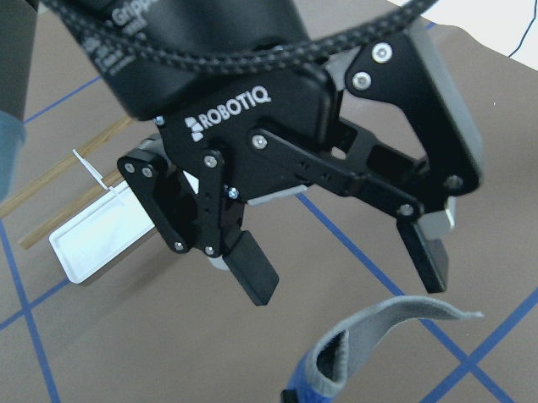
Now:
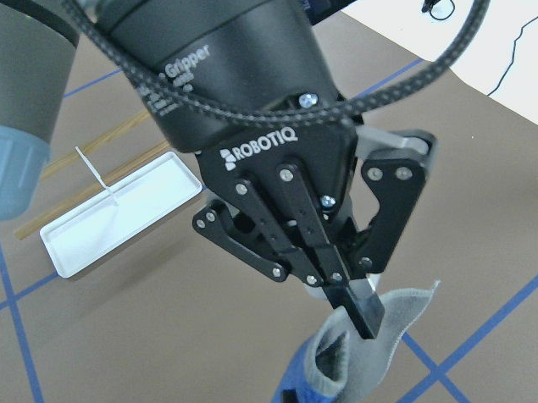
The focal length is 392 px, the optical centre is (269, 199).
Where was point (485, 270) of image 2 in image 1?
[515, 249]
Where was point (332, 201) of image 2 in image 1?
moved
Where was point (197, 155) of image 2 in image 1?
moved
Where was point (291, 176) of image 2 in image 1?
moved
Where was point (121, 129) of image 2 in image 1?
[118, 127]
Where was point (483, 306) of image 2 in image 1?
[515, 288]
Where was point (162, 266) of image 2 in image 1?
[172, 265]
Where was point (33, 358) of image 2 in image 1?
[51, 367]
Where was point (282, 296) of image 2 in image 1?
[298, 290]
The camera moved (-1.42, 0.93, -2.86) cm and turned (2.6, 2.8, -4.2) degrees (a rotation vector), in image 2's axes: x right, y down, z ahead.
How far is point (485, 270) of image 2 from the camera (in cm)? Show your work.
Same point in image 1: (515, 249)
Lens distortion: small
Without the rotation = (515, 249) rotated by (-2.6, -2.8, 4.2) degrees = (486, 282)
Parallax in y = 282 - 270 = 12 px
Pixels from centre = 282 - 199 = 83 px
Depth = (focal length × move down - pixels from centre × move ahead) / parallax = (392 × 0.93 - 83 × (-2.86)) / 12 = (364.56 - (-237.38)) / 12 = 601.94 / 12 = 50.2 cm
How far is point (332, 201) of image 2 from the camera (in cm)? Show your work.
Same point in image 1: it moved, so can't triangulate
Estimated depth ≈ 17.1 cm
